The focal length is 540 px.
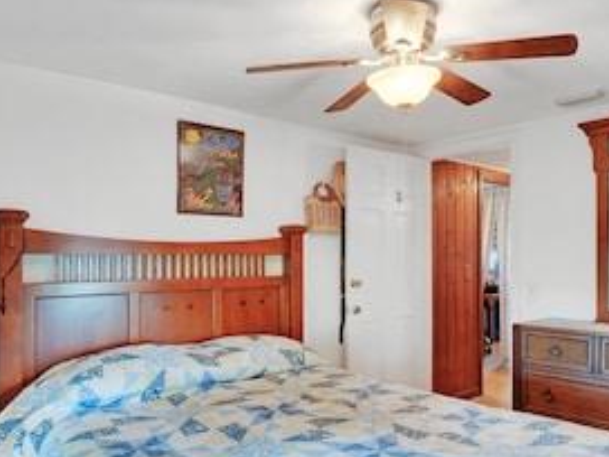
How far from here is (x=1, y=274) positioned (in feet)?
8.73

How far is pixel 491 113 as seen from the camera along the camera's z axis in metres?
3.57

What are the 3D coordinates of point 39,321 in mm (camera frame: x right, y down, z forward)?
(-1295, 463, 2752)

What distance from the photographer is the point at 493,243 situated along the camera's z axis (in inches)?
256

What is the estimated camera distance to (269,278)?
11.8 ft

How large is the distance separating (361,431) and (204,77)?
78.1 inches

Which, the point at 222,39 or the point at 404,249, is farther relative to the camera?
the point at 404,249

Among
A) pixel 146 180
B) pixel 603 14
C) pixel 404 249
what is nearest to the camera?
pixel 603 14

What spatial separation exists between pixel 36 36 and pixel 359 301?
2594mm

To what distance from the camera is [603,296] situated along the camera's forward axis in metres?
3.29

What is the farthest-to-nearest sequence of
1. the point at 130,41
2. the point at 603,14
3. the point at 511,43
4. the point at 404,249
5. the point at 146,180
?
the point at 404,249
the point at 146,180
the point at 130,41
the point at 603,14
the point at 511,43

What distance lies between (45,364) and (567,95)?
3.21 m

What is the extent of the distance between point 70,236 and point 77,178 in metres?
0.34

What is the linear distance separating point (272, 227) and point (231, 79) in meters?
1.11

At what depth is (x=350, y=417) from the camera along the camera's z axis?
2.15 m

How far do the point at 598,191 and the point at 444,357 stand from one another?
2047 millimetres

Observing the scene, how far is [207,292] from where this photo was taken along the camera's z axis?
3308 mm

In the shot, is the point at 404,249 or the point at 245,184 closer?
the point at 245,184

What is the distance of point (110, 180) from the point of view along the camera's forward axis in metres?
3.11

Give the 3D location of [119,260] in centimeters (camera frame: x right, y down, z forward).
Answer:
(-101, 19, 308)

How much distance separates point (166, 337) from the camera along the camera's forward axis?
313 cm

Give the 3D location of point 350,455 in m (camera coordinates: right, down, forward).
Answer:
(0.16, 0.74, 1.73)
